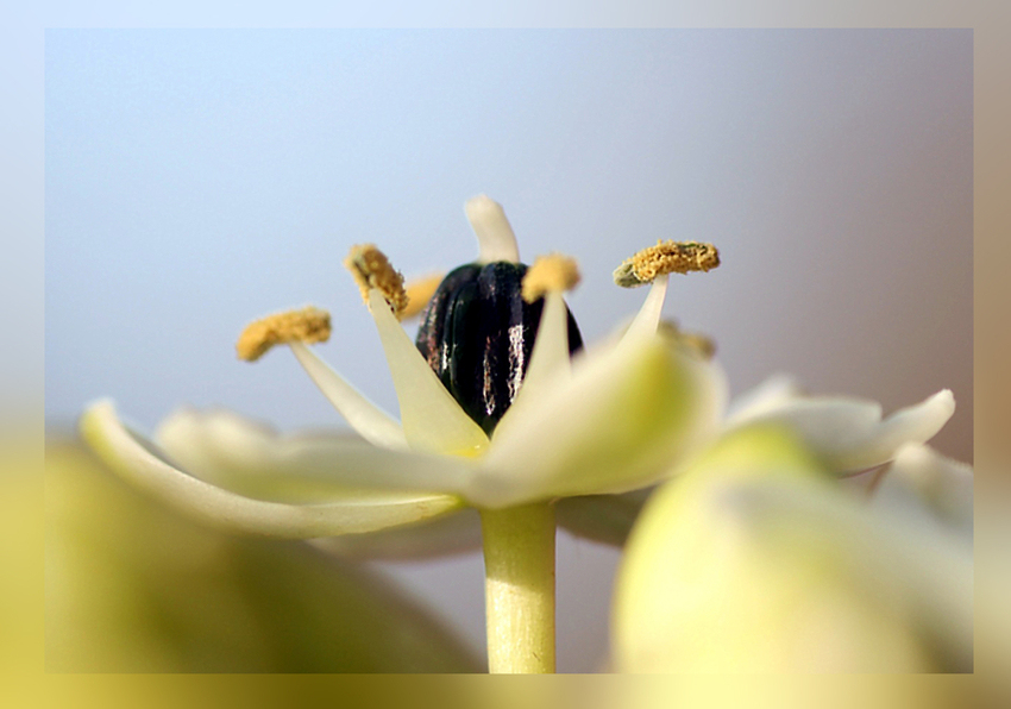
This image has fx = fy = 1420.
Distance (the green stem at (520, 588), the dark seed pod at (483, 337)) = 11 mm
camera-to-green stem at (520, 588) distance = 56 mm
measured distance pixel (818, 551) to the pointed white petal at (247, 508) = 21 mm
depth to the dark seed pod at (483, 337) = 61 mm
